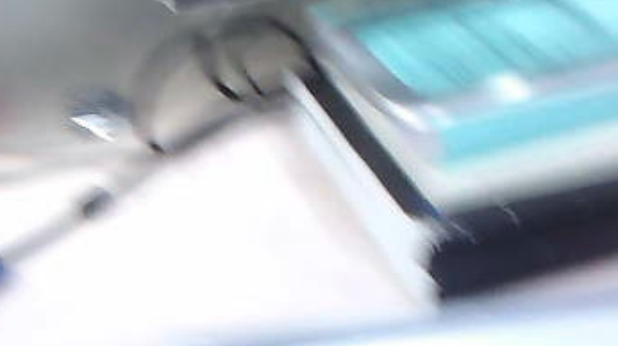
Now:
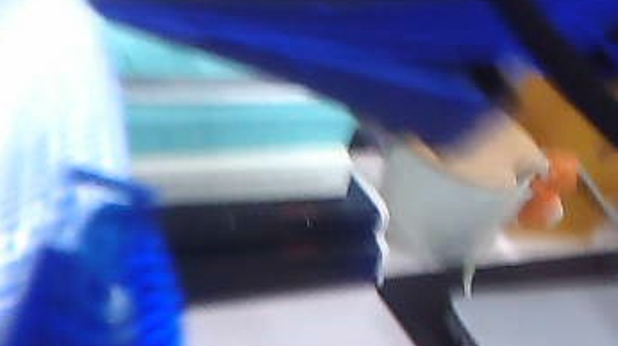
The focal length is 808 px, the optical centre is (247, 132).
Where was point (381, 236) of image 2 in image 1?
out of view
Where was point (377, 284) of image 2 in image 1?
out of view
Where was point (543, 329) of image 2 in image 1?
out of view
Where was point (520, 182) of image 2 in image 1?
out of view
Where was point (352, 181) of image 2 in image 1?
out of view
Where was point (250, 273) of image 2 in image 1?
out of view
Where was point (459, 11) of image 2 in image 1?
out of view
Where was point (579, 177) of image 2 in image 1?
out of view
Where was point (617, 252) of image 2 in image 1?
out of view
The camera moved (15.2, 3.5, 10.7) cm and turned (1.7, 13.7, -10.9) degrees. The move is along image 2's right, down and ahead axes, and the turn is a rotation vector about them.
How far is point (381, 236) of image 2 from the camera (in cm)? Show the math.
In image 1: out of view, so can't triangulate
Estimated depth ≈ 49.9 cm
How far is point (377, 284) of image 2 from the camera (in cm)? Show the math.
In image 1: out of view, so can't triangulate
Estimated depth ≈ 50.3 cm
